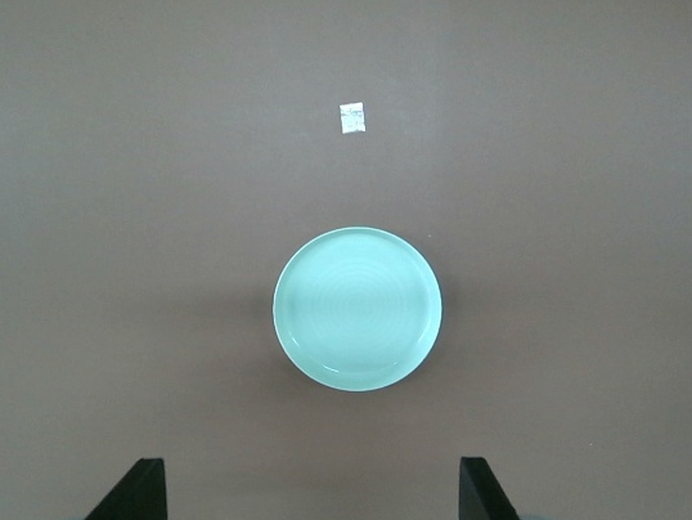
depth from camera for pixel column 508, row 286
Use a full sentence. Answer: Looking through the camera, pixel column 508, row 286 is about 55.7cm away.
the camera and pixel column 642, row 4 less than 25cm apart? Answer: Nope.
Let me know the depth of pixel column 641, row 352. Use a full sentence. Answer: From the lens, pixel column 641, row 352 is about 56.7cm away.
